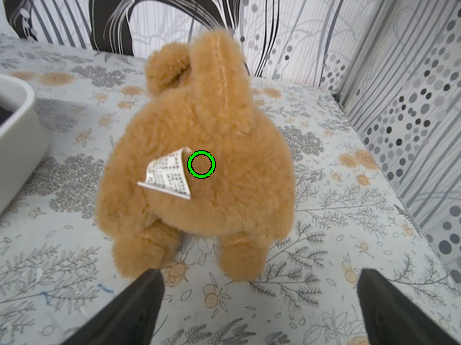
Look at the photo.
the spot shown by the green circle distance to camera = 4.6 inches
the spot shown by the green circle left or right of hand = left
